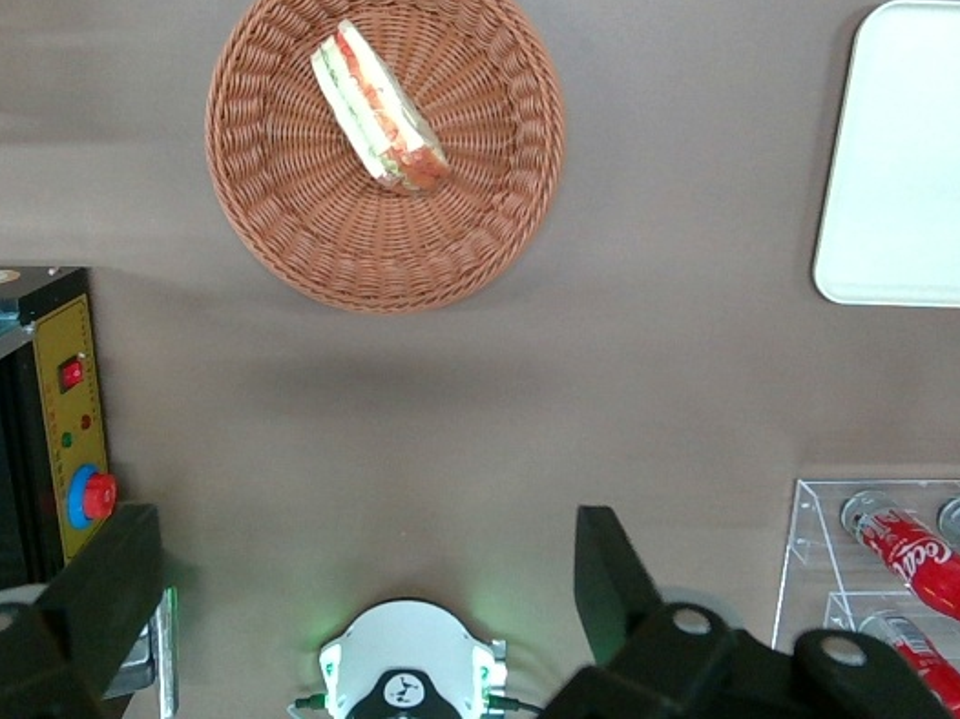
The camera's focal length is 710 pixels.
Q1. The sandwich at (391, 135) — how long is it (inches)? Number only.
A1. 6.0

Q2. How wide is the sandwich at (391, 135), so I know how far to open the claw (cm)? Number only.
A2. 5.3

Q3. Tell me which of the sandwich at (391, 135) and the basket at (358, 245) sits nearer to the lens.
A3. sandwich

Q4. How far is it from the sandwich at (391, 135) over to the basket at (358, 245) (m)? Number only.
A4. 0.153

